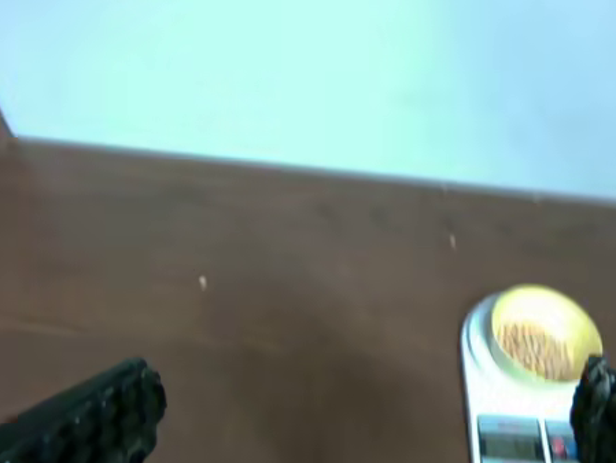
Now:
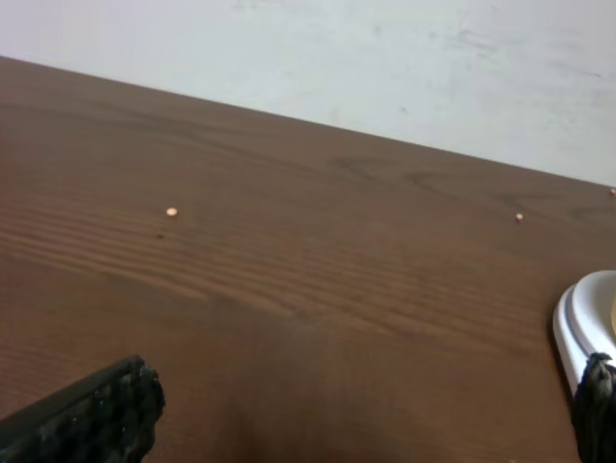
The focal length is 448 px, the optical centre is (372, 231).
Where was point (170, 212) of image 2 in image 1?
[202, 280]
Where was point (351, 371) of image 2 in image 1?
[329, 388]
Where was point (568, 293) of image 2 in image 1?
[470, 315]
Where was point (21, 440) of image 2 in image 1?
on the gripper
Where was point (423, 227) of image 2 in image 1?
[379, 264]
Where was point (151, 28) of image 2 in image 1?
[157, 111]
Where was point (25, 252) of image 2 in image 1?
[120, 330]
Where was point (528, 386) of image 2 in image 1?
[439, 384]
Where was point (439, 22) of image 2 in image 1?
[384, 91]
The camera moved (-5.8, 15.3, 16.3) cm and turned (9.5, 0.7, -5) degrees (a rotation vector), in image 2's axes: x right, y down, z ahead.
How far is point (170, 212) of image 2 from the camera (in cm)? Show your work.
Same point in image 1: (202, 280)
Lens distortion: small
Without the rotation = (202, 280) rotated by (-9.5, -0.7, 5) degrees = (183, 342)
Shift in y = 342 - 212 = 130 px
Pixels from centre = 342 - 231 = 111 px
Depth = (focal length * move down - pixels from centre * move ahead) / shift = (448 * 15.3 - 111 * 16.3) / 130 = (6854.4 - 1809.3) / 130 = 5045.1 / 130 = 38.8 cm
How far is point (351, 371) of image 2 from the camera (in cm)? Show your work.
Same point in image 1: (329, 388)
Lens distortion: small
Without the rotation = (329, 388) rotated by (-9.5, -0.7, 5) degrees = (302, 473)
Shift in y = 473 - 371 = 102 px
Pixels from centre = 473 - 231 = 242 px
Depth = (focal length * move down - pixels from centre * move ahead) / shift = (448 * 15.3 - 242 * 16.3) / 102 = (6854.4 - 3944.6) / 102 = 2909.8 / 102 = 28.5 cm
